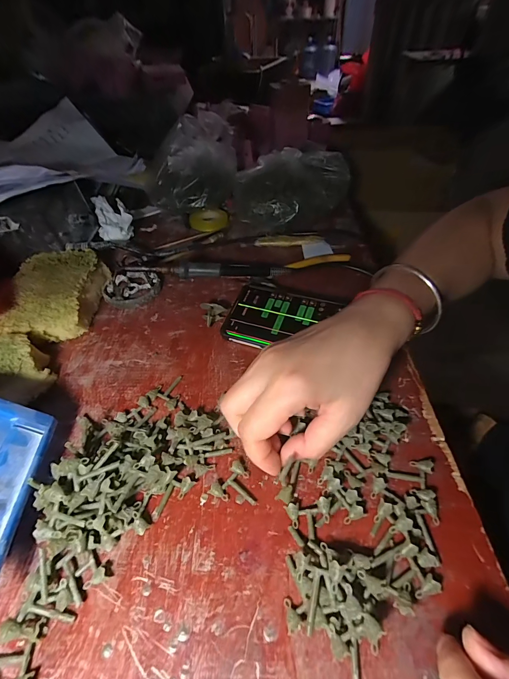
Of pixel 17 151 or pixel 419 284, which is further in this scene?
pixel 17 151

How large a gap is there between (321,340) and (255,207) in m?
0.330

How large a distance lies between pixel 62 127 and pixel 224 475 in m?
0.673

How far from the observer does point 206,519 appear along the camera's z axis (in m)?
0.229

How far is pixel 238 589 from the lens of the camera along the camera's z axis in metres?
0.202

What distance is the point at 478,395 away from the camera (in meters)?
1.223

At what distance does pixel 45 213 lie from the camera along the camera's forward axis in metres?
0.406

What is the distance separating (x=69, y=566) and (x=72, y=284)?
0.891 feet

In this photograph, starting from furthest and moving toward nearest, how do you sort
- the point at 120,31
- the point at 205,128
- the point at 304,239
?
the point at 120,31, the point at 205,128, the point at 304,239

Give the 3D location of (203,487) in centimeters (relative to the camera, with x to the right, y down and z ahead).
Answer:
(-3.9, 11.2, 24.4)

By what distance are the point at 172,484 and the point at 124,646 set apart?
8.9 centimetres

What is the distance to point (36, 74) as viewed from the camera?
652mm

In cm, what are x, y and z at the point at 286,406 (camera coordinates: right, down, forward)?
(2.0, 4.1, 19.8)

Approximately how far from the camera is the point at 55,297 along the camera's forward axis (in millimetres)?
351

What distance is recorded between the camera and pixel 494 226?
28.0 cm

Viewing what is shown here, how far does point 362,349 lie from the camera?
21.2cm

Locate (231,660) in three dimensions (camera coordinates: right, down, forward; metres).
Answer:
(-0.013, 0.180, 0.180)

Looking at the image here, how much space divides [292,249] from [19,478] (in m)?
0.397

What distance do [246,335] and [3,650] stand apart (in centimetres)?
27.4

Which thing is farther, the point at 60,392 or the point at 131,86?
the point at 131,86

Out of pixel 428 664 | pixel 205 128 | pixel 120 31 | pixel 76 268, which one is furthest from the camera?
pixel 120 31

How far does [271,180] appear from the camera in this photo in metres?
0.467

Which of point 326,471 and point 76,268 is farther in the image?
point 76,268
